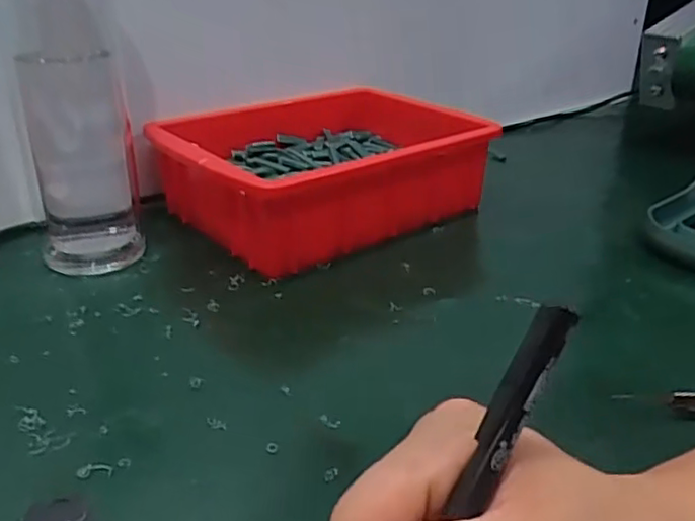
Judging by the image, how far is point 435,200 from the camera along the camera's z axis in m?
0.511

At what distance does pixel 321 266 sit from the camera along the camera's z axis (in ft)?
1.474

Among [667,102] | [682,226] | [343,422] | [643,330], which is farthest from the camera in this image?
[667,102]

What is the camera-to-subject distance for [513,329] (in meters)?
0.386

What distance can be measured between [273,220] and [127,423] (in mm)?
167

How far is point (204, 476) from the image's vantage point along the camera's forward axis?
0.276m

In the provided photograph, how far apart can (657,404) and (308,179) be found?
231 mm

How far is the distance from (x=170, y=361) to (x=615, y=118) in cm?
74.4

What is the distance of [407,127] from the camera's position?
58.2 cm

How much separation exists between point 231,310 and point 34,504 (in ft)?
0.539

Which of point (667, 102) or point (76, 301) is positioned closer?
point (76, 301)

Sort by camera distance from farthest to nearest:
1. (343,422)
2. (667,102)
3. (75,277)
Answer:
1. (667,102)
2. (75,277)
3. (343,422)

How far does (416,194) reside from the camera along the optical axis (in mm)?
495

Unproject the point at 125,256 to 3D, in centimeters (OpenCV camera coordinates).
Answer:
(-15.8, -0.3, 45.6)

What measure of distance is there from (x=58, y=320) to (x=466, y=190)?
0.322 meters

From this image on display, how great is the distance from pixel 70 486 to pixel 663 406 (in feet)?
0.907

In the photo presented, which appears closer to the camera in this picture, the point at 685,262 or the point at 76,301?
the point at 76,301

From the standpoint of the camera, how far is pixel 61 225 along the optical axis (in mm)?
449

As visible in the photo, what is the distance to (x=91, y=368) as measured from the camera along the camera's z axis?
1.117 feet

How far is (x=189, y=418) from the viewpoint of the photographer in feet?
1.009

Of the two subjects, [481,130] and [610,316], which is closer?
[610,316]

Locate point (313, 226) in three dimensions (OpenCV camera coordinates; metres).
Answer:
(-0.024, -0.024, 0.454)

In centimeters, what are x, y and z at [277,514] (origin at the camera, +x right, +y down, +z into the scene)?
(-2.9, 10.3, 26.0)
